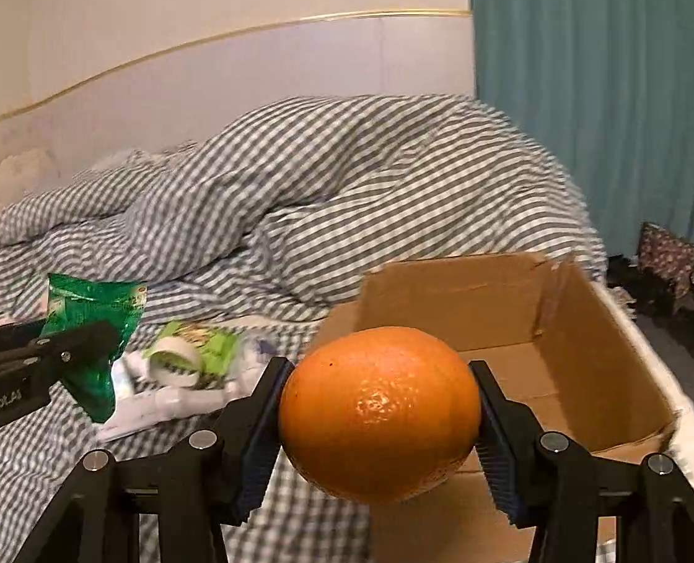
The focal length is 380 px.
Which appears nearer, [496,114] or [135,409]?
[135,409]

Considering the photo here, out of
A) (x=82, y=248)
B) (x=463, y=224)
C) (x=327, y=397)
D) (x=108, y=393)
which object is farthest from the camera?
(x=82, y=248)

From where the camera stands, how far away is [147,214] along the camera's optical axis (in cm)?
56.9

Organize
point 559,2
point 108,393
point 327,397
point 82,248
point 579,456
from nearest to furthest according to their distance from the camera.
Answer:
point 579,456
point 327,397
point 108,393
point 82,248
point 559,2

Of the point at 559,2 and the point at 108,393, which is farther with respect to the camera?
the point at 559,2

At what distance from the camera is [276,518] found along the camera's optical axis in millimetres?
340

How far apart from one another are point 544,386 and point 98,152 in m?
1.88

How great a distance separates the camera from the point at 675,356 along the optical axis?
1.07 m

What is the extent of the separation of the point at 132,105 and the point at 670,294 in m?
2.48

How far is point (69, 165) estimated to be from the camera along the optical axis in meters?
1.48

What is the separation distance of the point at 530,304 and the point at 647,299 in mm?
1379

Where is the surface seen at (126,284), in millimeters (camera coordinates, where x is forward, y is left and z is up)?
(198, 130, -3)

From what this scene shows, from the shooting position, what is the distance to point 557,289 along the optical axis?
0.42 meters

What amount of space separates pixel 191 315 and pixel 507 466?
67.1 centimetres

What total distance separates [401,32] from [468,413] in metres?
1.37

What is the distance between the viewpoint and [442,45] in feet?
3.69

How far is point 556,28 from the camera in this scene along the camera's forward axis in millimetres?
1055

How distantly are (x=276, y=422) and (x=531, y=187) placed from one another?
593mm

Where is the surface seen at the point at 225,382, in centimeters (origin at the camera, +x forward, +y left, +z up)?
(52.2, 17.7, -14.6)

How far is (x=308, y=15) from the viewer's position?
1.11 m

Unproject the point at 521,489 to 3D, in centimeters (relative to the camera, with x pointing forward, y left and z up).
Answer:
(6.2, -3.4, -4.2)

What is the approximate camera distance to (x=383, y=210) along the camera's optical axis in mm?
546

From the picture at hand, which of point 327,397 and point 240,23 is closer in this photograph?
point 327,397
